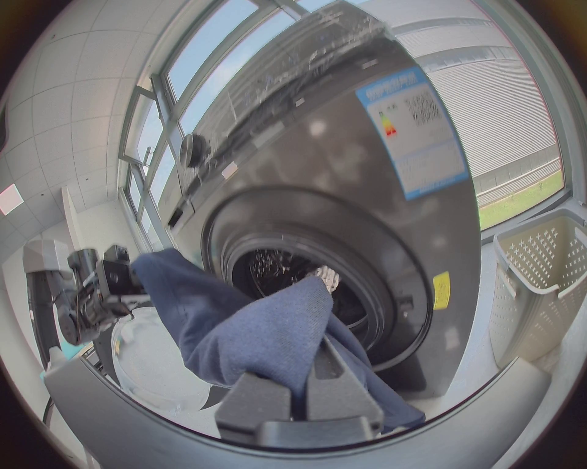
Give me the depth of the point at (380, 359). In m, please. Around 0.235 m
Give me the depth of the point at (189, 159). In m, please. Around 0.204 m
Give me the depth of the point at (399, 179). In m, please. Around 0.123 m
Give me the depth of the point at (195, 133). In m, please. Around 0.201 m
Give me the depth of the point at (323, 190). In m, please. Around 0.161 m
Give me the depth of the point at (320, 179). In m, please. Around 0.157 m
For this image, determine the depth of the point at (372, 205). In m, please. Around 0.144 m
